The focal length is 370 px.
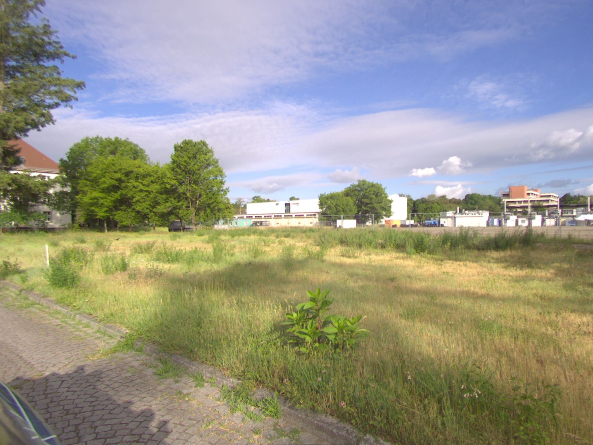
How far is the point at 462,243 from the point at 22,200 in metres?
48.1

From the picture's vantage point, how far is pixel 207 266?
12386mm

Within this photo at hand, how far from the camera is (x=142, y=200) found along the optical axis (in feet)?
168

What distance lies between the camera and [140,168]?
56253mm

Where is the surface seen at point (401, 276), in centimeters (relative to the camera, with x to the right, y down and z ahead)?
(289, 143, 998)

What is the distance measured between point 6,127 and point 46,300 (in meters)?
40.9

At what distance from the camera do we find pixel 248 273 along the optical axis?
10.2m

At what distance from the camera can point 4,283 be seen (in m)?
10.3

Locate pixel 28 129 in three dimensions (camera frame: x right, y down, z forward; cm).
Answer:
(-3216, -1083, 4586)

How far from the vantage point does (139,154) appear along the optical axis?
7293 centimetres

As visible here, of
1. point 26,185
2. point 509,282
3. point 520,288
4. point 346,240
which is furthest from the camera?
point 26,185

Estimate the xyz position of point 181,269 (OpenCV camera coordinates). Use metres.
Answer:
(-3.62, 1.42, 11.83)

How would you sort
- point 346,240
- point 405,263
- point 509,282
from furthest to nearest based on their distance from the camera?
point 346,240 → point 405,263 → point 509,282

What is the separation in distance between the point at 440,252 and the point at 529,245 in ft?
10.2

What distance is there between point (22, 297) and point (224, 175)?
3884cm

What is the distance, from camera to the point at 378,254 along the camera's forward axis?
15.7 metres

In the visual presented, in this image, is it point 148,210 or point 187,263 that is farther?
point 148,210

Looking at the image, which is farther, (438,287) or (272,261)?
(272,261)

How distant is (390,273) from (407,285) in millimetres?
1519

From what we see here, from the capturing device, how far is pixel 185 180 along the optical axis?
150 ft

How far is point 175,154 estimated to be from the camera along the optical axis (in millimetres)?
45318

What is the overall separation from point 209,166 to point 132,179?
1451cm

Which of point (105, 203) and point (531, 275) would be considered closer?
point (531, 275)
